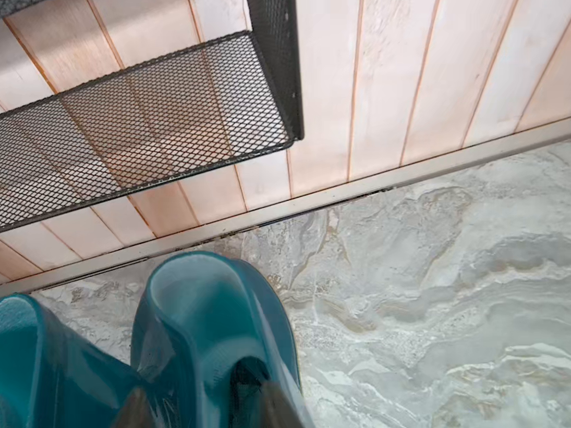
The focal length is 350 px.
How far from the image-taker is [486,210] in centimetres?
44.4

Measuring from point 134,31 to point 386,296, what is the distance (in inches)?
13.33

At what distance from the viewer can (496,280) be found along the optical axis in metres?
0.407

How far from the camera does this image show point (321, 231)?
44.1cm

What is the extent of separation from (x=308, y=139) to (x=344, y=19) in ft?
0.398

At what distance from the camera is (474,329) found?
38.5 cm

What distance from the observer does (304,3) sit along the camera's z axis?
0.281 metres

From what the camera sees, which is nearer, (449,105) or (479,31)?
(479,31)

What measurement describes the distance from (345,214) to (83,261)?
0.351m

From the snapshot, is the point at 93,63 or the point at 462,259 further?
the point at 462,259

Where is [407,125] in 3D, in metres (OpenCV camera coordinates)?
(0.128, -0.093, 0.429)

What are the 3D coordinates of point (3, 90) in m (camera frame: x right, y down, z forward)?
(-0.233, -0.096, 0.243)

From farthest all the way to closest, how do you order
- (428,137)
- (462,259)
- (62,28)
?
(428,137) > (462,259) > (62,28)

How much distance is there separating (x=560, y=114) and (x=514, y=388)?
311 millimetres

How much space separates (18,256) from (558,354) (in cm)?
58.2

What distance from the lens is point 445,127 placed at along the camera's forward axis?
45.2 cm

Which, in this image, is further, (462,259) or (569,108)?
(569,108)

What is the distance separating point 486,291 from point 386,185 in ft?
0.470

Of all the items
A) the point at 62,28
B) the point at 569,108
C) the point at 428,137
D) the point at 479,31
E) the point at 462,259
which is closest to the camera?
the point at 62,28

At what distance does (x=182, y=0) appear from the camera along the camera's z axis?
24.3cm

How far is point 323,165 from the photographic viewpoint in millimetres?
436

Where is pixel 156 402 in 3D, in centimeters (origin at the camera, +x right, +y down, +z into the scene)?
(-4.3, 5.8, 11.0)

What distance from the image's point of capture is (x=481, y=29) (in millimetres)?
361
